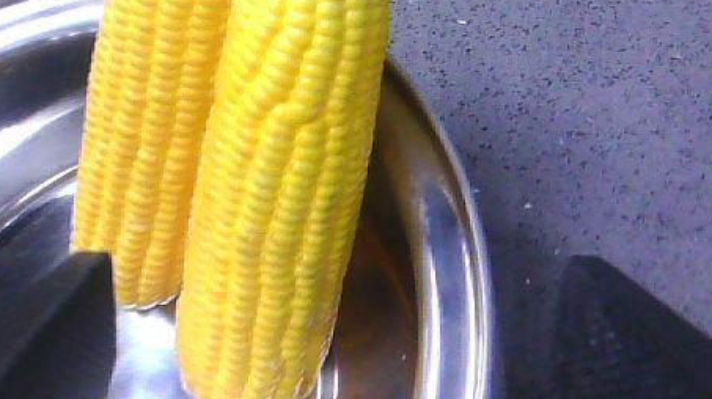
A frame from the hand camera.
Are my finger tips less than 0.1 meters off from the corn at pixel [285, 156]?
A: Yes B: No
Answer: A: Yes
